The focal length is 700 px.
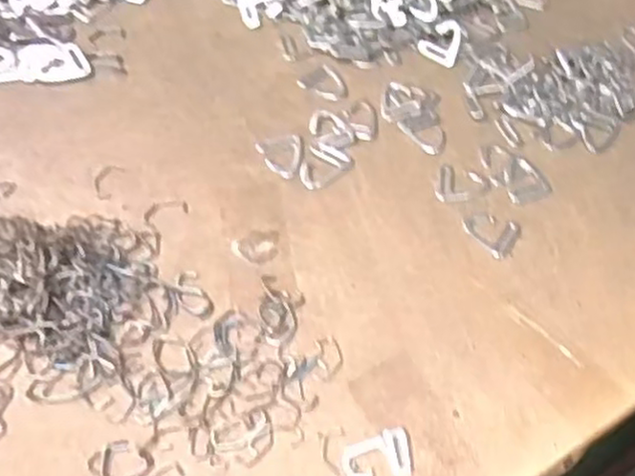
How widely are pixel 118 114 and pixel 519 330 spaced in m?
0.399

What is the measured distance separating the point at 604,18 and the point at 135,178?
48.5cm

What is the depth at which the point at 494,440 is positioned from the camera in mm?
450

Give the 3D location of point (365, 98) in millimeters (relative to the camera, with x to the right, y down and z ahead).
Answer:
(47, -127, 645)

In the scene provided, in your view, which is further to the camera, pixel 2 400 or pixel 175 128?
pixel 175 128

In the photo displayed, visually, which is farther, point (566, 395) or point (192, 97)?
point (192, 97)

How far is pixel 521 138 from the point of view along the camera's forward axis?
1.959 ft

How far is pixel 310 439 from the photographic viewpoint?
0.466m

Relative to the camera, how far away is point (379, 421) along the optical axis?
466 millimetres

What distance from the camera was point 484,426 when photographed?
0.456 m

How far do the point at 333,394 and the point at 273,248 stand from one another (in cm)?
12.8

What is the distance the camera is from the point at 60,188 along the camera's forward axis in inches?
24.17

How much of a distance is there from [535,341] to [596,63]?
0.309 meters

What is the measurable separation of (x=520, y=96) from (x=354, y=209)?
0.636 ft

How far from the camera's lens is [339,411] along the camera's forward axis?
18.64 inches

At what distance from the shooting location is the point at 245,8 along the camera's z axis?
2.410 ft

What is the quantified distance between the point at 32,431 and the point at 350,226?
24.7 centimetres

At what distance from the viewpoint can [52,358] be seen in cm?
51.8

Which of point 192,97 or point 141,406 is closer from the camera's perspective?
point 141,406

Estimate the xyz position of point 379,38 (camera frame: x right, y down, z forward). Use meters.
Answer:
(0.063, -0.197, 0.692)

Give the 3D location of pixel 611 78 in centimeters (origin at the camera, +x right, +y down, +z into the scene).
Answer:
(27.9, -15.2, 62.1)

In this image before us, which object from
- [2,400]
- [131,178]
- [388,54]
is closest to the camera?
[2,400]

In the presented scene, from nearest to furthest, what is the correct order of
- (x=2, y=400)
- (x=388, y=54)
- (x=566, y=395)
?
(x=566, y=395), (x=2, y=400), (x=388, y=54)
